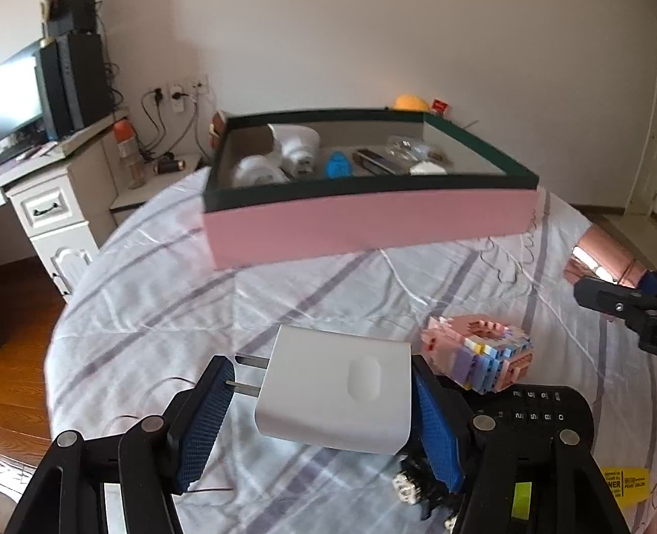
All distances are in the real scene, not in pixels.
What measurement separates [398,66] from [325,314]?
1328mm

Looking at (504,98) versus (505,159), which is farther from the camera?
(504,98)

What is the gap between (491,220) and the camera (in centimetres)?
23.7

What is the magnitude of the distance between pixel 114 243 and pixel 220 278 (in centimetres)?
12.8

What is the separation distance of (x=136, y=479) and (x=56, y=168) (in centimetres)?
97.2

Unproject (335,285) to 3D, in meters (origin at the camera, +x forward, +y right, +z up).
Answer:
(0.198, 0.005, -0.012)

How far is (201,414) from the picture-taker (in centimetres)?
7.8

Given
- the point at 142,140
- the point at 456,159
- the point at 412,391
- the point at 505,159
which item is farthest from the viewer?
the point at 142,140

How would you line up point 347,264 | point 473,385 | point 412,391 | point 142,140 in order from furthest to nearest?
point 142,140
point 347,264
point 473,385
point 412,391

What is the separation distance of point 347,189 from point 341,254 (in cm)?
4.9

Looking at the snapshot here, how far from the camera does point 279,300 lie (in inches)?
7.38

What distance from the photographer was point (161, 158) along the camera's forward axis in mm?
1086

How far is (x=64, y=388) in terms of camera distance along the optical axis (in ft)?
0.41

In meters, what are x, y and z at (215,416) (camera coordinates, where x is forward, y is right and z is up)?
(0.092, -0.037, -0.050)

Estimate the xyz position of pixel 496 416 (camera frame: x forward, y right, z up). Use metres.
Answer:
(0.115, 0.076, -0.066)

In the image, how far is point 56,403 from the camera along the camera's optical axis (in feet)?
0.38

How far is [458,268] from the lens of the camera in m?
0.21

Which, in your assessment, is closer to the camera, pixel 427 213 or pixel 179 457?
pixel 179 457

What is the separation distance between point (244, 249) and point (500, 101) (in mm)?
1655

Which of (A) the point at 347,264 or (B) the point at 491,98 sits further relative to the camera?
(B) the point at 491,98

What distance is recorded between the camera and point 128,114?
99.6 centimetres

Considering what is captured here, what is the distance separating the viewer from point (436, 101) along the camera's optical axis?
4.078ft
